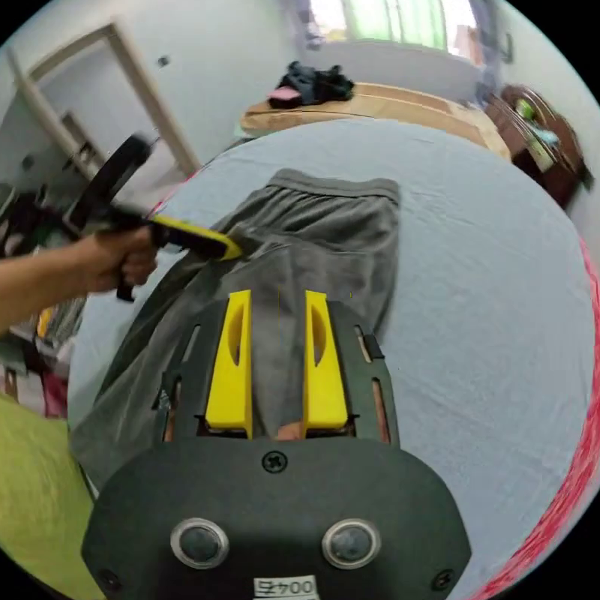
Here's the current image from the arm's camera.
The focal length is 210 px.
[request] Give the depth of the spot at pixel x=266, y=154 relative to the camera.
Options: 58.9 centimeters | 38.1 centimeters
[reply] 38.1 centimeters
[request] Is it the spot at pixel x=268, y=201 or the spot at pixel x=265, y=451 that's farther from the camera?
Options: the spot at pixel x=268, y=201 | the spot at pixel x=265, y=451
[reply] the spot at pixel x=268, y=201
[request] Is the spot at pixel x=459, y=228 less than 50 centimeters away from where the picture was taken?
Options: Yes | No
[reply] Yes
[request] Depth to the spot at pixel x=196, y=123, please.
Options: 243.0 centimeters | 138.6 centimeters | 746.8 centimeters | 426.0 centimeters
[reply] 138.6 centimeters
[request] Which sits in front relative to the camera, the spot at pixel x=244, y=178 or the spot at pixel x=238, y=255?
Options: the spot at pixel x=244, y=178 | the spot at pixel x=238, y=255
[reply] the spot at pixel x=238, y=255
